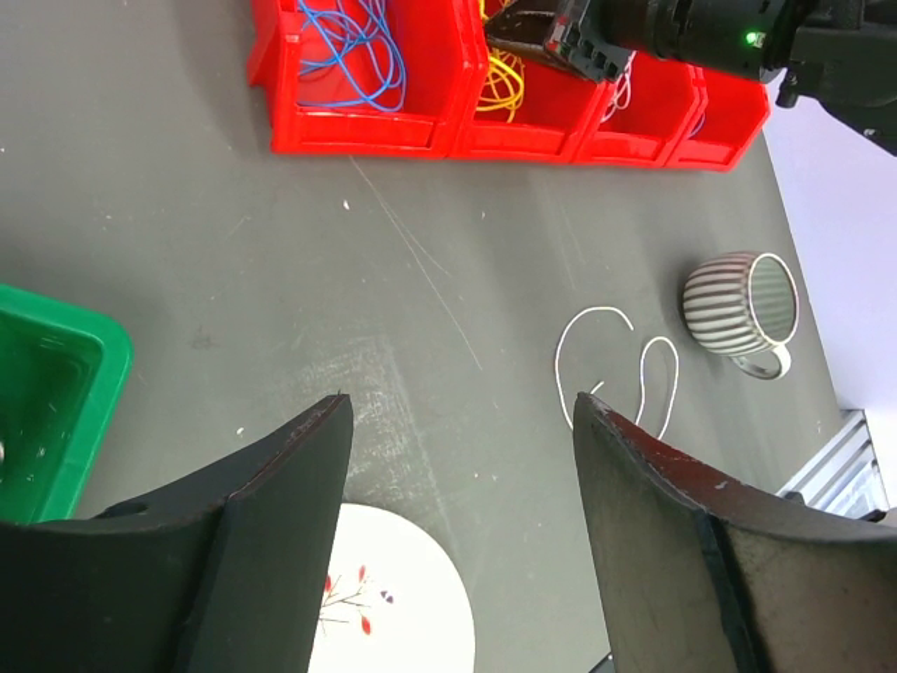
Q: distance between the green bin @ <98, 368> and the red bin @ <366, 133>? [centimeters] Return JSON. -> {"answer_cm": 19.8}
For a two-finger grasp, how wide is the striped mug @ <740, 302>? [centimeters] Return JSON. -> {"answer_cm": 11.1}
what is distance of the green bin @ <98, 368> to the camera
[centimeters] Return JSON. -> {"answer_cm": 23.0}
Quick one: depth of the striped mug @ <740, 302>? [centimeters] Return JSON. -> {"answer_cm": 48.7}
